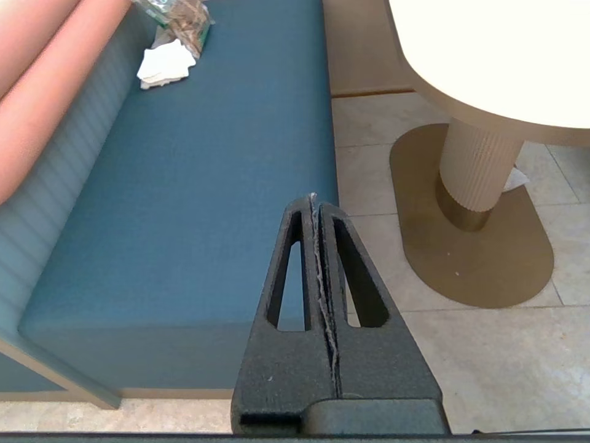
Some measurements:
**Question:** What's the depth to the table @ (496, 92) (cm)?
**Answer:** 38.3 centimeters.

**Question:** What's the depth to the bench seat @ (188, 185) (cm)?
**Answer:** 76.2 centimeters.

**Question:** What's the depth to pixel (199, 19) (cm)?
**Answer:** 112.6 centimeters.

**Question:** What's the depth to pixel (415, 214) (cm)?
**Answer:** 117.9 centimeters.

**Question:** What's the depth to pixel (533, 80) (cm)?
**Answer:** 39.1 centimeters.

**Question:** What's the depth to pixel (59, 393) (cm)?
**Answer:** 87.6 centimeters.

